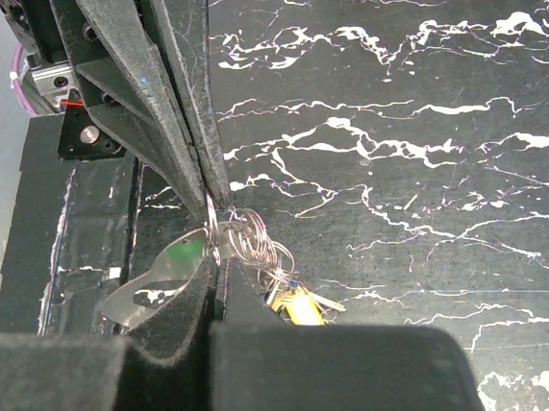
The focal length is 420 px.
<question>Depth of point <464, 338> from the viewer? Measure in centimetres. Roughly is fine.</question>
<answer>31</answer>
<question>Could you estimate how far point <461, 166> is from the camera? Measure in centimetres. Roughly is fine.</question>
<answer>36</answer>
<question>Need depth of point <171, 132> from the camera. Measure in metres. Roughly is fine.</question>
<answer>0.14</answer>
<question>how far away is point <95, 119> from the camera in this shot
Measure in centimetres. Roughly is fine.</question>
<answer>17</answer>
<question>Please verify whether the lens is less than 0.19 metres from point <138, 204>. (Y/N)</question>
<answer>N</answer>
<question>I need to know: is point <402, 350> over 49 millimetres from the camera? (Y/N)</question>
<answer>N</answer>
